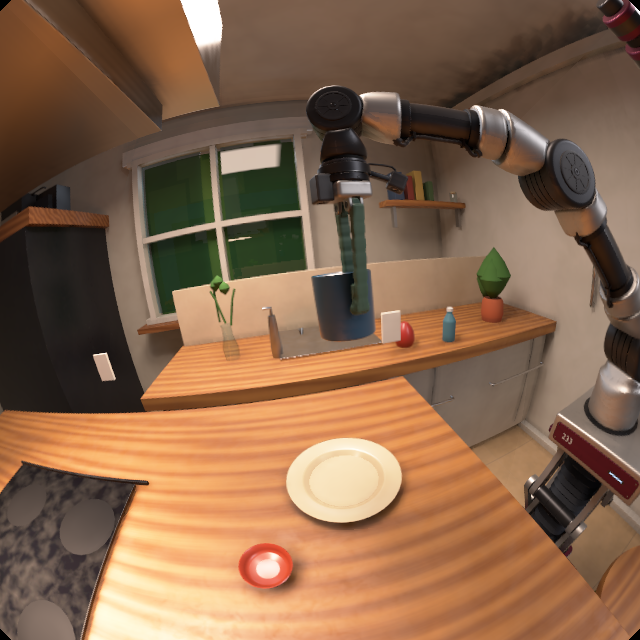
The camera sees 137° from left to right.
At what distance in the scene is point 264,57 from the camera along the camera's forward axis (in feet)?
4.088

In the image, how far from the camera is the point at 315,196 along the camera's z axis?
307 mm

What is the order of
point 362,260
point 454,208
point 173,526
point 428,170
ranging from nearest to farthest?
point 362,260 < point 173,526 < point 454,208 < point 428,170

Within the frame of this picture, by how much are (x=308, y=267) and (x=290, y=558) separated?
2146 millimetres

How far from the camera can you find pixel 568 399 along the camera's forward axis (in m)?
1.213

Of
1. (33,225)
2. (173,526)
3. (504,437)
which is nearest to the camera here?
(173,526)

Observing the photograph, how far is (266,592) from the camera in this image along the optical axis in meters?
0.287

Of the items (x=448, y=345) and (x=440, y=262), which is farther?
(x=440, y=262)

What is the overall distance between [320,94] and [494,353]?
5.236 feet

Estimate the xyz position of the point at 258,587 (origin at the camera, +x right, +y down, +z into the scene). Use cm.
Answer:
(-10.3, 44.7, 27.9)

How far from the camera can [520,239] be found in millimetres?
1541

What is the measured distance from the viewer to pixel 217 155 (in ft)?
6.650

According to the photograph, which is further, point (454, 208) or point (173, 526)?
point (454, 208)

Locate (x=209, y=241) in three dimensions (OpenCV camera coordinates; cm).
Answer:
(-101.1, -71.8, 223.8)

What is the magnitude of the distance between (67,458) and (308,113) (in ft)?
3.852

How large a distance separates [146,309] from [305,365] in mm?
2001

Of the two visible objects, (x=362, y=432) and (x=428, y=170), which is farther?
(x=428, y=170)

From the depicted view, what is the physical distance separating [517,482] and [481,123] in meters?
1.934

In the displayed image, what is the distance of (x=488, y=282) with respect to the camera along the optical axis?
1.380 m

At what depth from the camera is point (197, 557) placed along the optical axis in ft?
1.132

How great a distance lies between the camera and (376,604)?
25.3cm

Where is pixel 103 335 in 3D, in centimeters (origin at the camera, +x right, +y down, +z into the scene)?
(-197.2, 14.1, 188.2)

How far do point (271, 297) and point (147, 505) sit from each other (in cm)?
135.9
